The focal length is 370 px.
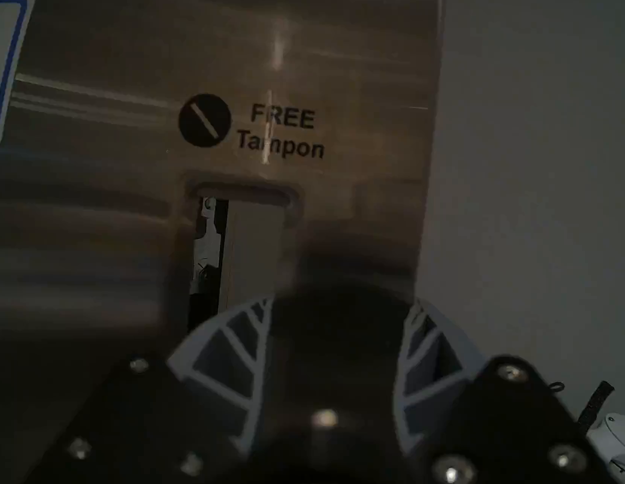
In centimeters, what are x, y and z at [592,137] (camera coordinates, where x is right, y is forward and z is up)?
(32.9, 38.0, 11.7)

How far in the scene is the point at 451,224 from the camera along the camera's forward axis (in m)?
0.476

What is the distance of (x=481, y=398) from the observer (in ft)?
0.226

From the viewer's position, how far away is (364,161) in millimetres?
102

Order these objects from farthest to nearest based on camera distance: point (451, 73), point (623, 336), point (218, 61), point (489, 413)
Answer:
point (451, 73), point (623, 336), point (218, 61), point (489, 413)

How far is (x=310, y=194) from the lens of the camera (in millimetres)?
102

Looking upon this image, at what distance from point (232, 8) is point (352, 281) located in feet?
0.275

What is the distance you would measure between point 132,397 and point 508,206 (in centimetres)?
46.8

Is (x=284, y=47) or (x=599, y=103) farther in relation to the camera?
(x=599, y=103)

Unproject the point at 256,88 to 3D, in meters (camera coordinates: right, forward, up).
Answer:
(-0.015, 0.095, 0.041)

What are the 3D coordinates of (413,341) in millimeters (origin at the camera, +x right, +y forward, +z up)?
(26, 97, -26)

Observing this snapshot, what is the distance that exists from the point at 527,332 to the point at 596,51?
1.162 feet

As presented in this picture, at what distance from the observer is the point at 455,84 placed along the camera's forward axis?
460 mm

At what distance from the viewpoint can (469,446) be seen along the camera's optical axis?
5.8 centimetres

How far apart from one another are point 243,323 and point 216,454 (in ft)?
0.147

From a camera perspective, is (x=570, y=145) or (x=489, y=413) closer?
(x=489, y=413)

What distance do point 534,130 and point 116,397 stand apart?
493 millimetres

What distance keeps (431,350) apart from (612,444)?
0.933 feet

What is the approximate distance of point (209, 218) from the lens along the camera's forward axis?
32.5 centimetres

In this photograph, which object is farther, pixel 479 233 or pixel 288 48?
pixel 479 233

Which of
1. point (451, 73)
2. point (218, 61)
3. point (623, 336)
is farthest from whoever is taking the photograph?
point (451, 73)

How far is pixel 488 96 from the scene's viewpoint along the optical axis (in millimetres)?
440

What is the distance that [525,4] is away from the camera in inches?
15.84
